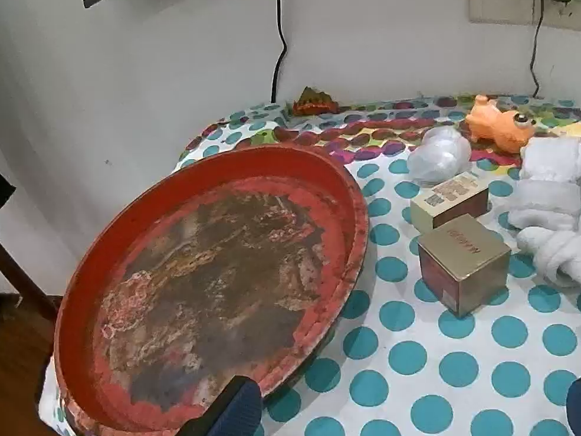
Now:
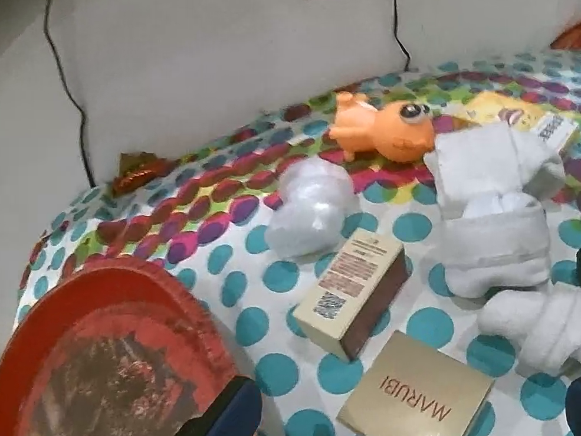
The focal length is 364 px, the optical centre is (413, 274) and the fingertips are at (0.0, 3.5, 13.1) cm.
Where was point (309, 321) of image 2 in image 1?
[419, 204]
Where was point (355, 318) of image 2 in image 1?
[446, 210]
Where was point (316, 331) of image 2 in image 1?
[420, 211]
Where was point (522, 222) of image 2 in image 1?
[561, 190]
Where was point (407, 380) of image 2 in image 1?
[464, 233]
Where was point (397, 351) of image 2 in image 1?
[463, 221]
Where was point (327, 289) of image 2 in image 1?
[436, 193]
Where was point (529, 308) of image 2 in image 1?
[546, 233]
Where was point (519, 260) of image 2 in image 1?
[553, 210]
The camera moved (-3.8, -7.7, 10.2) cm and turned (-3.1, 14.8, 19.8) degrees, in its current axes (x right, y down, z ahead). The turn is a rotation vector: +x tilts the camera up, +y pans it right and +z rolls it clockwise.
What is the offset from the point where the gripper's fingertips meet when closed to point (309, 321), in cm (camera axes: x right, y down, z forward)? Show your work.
Same point in image 1: (419, 204)
Lens distortion: small
Without the rotation = (419, 204) rotated by (3.1, -14.8, -19.8) degrees = (295, 199)
Disparity in y = 199 - 321 = -122 px
Pixels from centre = 199 - 274 = -75 px
Depth = (focal length * move down - pixels from centre * move ahead) / disparity = (364 * (-7.7) - (-75) * 10.2) / (-122) = (-2802.8 - (-765)) / (-122) = -2037.8 / (-122) = 16.7 cm
Right of the camera = (x - centre x) * depth / focal length = (309 - 413) * 16.7 / 364 = -4.8 cm
Down from the camera = (y - centre y) * depth / focal length = (321 - 274) * 16.7 / 364 = 2.2 cm
From the fingertips = (right, down, depth) - fingertips = (-4.8, 2.2, 16.7) - (0.0, 3.5, 13.1) = (-4.8, -1.3, 3.6) cm
Would the fingertips close on that exact spot? no
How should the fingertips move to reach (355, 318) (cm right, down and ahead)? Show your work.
Same point in image 1: (446, 210)
Lens distortion: small
Without the rotation = (446, 210) rotated by (3.1, -14.8, -19.8) degrees = (325, 197)
Disparity in y = 197 - 318 = -121 px
Pixels from centre = 197 - 274 = -77 px
Depth = (focal length * move down - pixels from centre * move ahead) / disparity = (364 * (-7.7) - (-77) * 10.2) / (-121) = (-2802.8 - (-785.4)) / (-121) = -2017.4 / (-121) = 16.7 cm
Right of the camera = (x - centre x) * depth / focal length = (355 - 413) * 16.7 / 364 = -2.7 cm
Down from the camera = (y - centre y) * depth / focal length = (318 - 274) * 16.7 / 364 = 2.0 cm
From the fingertips = (right, down, depth) - fingertips = (-2.7, 2.0, 16.7) - (0.0, 3.5, 13.1) = (-2.7, -1.5, 3.6) cm
Would the fingertips close on that exact spot? no
